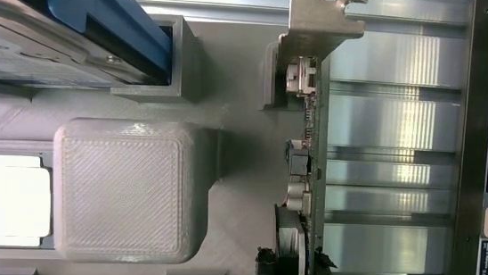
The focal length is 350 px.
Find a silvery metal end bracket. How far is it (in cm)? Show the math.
Location: (318, 25)
Edges: (289, 26), (363, 31)
Size in the image = √((363 - 289)² + (31 - 26)²) = 74 px
Physical size ≈ 2.1 cm
Distance = focal length × physical size / size in the image = 350 × 2.1 / 74 = 9.9 cm
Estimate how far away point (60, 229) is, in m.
0.07
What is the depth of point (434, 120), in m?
0.22
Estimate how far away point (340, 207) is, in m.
0.22
